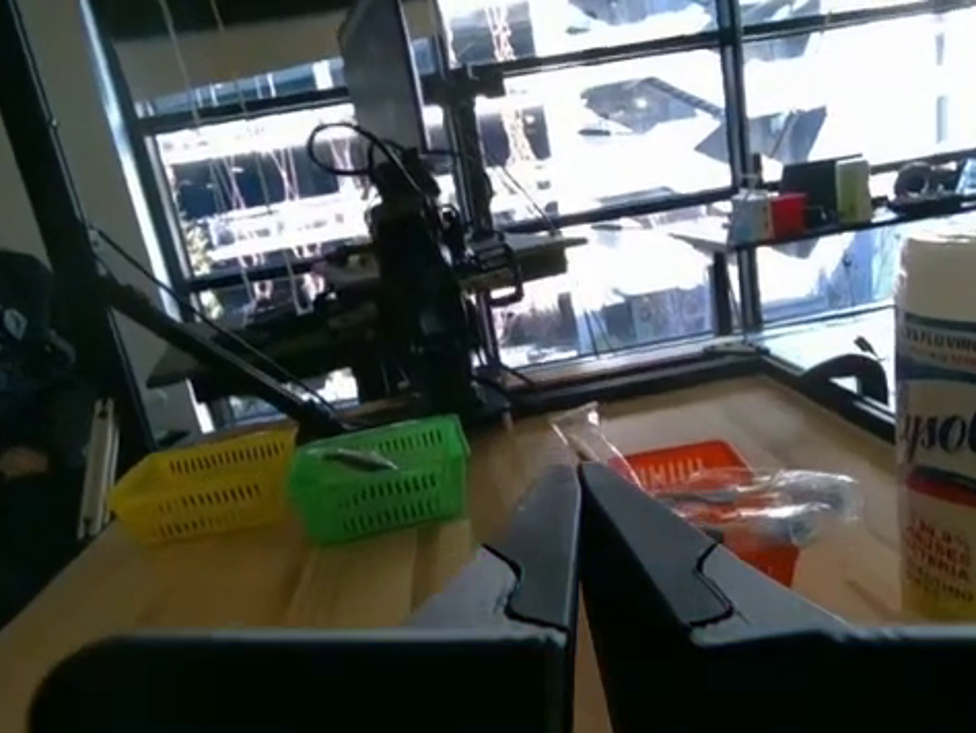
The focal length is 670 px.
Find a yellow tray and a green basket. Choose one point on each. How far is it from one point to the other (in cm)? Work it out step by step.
Yellow tray: pixel (204, 491), depth ≈ 59.2 cm
Green basket: pixel (355, 503), depth ≈ 54.5 cm
Gap in the image plane ≈ 14.7 cm
Depth gap = 59.2 - 54.5 = 4.7 cm
Straight-line distance = √(gap in the image plane² + depth gap²) = √(14.7² + 4.7²) = 15.4 cm
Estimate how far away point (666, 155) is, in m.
3.62
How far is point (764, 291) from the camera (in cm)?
356.0
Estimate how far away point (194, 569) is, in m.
0.55
